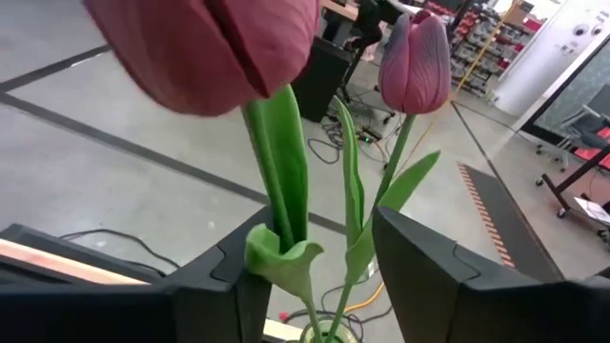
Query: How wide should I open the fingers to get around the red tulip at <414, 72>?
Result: Measured across, the red tulip at <414, 72> comes to 1.0 inches.
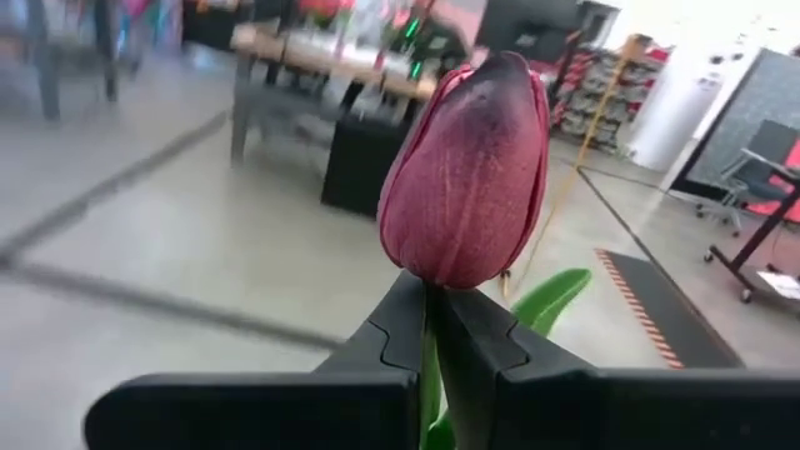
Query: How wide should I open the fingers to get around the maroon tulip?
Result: Measured across, the maroon tulip comes to 1.3 inches.
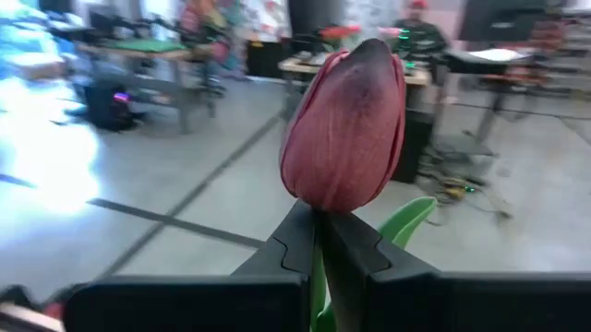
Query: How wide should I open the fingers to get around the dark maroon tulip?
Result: Measured across, the dark maroon tulip comes to 1.3 inches.
